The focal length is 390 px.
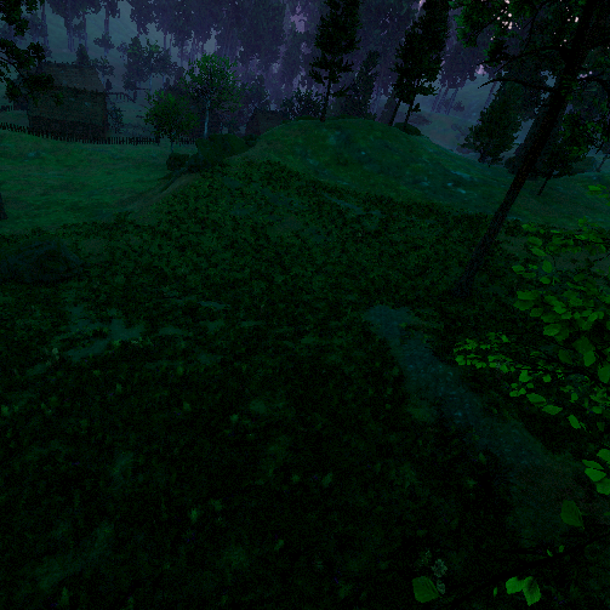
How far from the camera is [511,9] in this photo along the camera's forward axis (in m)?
13.9

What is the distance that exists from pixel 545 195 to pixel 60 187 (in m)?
54.6

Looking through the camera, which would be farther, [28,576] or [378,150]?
[378,150]

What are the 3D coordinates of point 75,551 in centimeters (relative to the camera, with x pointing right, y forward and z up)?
(-392, 651, -419)

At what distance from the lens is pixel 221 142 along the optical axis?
38.4 metres

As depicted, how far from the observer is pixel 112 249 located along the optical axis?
27.9 m

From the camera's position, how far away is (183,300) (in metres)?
21.1

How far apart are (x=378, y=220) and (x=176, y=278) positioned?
15632 mm

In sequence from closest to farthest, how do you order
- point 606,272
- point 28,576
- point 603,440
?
point 28,576, point 603,440, point 606,272

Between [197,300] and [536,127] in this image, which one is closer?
[197,300]

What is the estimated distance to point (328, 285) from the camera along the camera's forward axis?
23418 mm

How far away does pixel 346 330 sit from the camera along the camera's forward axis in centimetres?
1772

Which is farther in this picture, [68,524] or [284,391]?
[284,391]

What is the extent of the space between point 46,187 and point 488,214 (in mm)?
48827

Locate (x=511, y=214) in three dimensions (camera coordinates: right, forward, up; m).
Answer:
(18.69, 36.52, 8.38)

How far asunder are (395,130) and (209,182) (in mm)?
26291

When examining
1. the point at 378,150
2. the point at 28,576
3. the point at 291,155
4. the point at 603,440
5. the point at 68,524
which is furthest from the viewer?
the point at 378,150

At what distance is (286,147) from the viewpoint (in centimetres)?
4105

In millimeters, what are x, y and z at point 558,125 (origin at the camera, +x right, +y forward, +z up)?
(27005, 42898, 19318)

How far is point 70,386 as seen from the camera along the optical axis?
36.8 ft

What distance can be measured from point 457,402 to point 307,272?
48.0 ft

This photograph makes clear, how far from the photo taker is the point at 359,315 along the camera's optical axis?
64.1ft

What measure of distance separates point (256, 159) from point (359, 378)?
95.4ft
